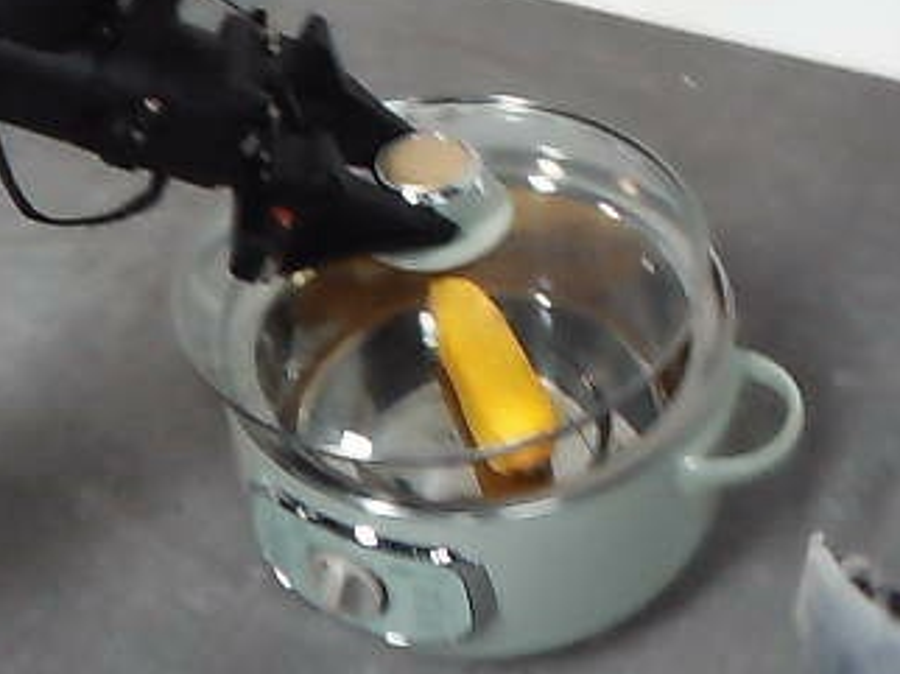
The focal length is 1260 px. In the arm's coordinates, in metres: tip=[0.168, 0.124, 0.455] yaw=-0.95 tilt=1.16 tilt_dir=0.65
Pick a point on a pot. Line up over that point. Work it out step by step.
Pot: at (565, 563)
Going straight down, the gripper lands: below the picture
Gap right in the picture ≈ 0.051 m
Gap up in the picture ≈ 0.229 m
Picture right, in the arm's axes = (cos(yaw), sin(yaw)) = (cos(-0.95), sin(-0.95)) = (0.582, -0.813)
Picture up, in the arm's axes = (-sin(yaw), cos(yaw)) = (0.813, 0.582)
Move = gap right × picture right + gap up × picture up = 0.051 × (0.582, -0.813) + 0.229 × (0.813, 0.582) = (0.216, 0.092) m
Goal = tip + move = (0.168, 0.124) + (0.216, 0.092) = (0.384, 0.216) m
Distance to move = √(0.216² + 0.092²) = 0.235 m
Already lined up (within 0.02 m)? 0.235 ≥ 0.02, so no
